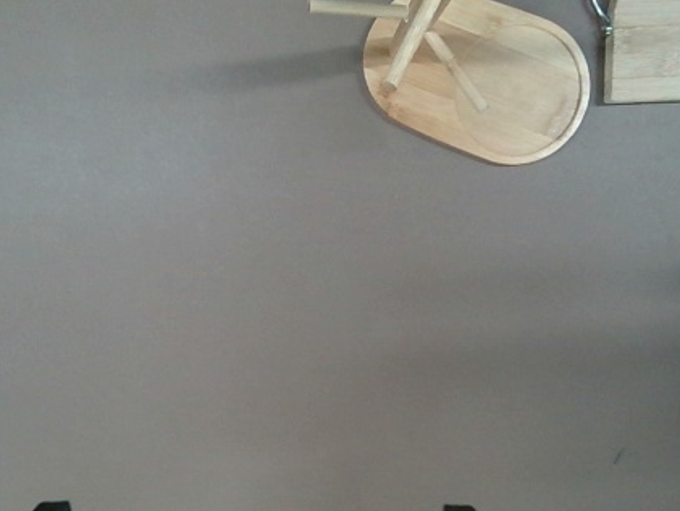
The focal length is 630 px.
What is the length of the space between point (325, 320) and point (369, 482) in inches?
7.20

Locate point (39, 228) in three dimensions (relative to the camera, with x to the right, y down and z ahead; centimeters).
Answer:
(-30.6, -2.8, 62.0)

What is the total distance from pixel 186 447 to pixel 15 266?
0.260 metres

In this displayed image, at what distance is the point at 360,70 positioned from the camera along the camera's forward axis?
0.622m

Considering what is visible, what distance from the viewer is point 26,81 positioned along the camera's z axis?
0.608 meters

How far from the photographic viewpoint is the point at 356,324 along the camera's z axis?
2.109ft

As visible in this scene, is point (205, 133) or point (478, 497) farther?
point (478, 497)

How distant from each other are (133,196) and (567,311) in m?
0.455

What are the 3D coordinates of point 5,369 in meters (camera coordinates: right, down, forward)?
(-0.354, 0.120, 0.631)

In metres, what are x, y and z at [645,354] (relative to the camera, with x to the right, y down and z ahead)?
(0.313, 0.103, 0.658)

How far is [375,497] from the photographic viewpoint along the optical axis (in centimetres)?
66.0

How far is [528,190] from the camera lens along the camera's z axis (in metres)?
0.639

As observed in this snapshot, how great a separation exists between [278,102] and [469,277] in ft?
0.843

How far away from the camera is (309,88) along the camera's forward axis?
621 millimetres

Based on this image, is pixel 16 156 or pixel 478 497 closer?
pixel 16 156

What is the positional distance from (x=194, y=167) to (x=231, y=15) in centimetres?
14.8

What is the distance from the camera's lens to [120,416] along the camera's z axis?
0.640 m

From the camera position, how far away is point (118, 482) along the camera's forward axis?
0.647 m

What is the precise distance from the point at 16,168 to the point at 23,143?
2.7 centimetres

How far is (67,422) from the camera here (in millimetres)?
639
